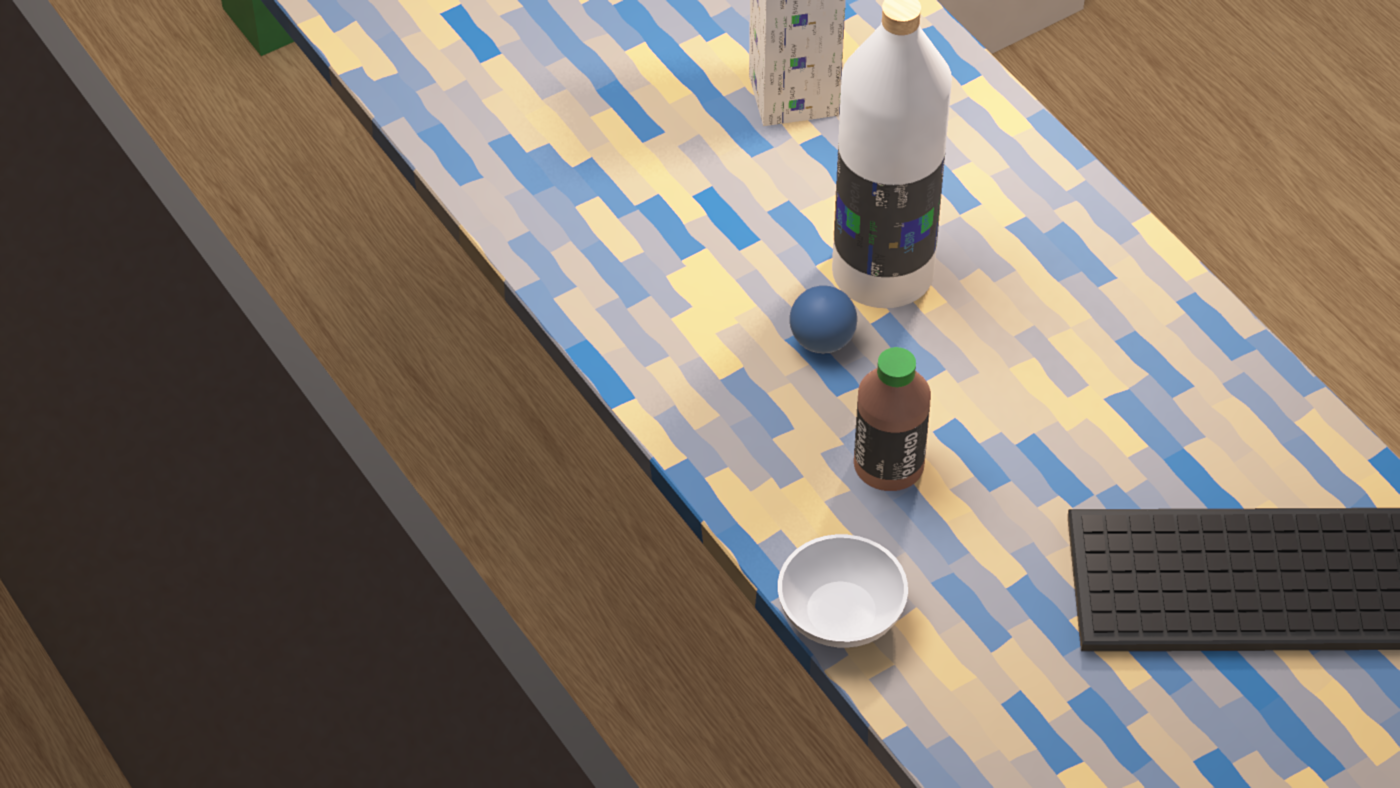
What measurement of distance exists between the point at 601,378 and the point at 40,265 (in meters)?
0.467

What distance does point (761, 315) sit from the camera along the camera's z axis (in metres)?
2.583

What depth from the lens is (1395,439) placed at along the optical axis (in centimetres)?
358.8

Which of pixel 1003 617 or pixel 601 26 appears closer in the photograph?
pixel 1003 617

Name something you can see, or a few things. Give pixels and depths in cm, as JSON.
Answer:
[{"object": "ball", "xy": [823, 319], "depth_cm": 251.5}, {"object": "keyboard", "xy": [1236, 579], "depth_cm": 239.2}]

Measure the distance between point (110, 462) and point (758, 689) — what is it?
1.048m

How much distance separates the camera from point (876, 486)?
97.09 inches

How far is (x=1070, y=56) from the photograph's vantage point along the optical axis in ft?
13.063

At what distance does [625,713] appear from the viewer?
335.1cm

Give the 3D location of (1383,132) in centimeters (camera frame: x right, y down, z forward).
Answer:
(87.4, -33.4, 389.6)

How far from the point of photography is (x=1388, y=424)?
360.2 centimetres

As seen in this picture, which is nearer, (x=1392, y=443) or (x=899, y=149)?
(x=899, y=149)

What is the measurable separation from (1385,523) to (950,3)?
1560mm

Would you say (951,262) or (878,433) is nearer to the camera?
(878,433)

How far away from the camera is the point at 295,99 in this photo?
12.907ft

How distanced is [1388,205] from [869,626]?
166.6cm

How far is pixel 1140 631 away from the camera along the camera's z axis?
2365 mm

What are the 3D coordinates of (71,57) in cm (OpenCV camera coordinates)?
(-41.8, -22.4, 202.5)
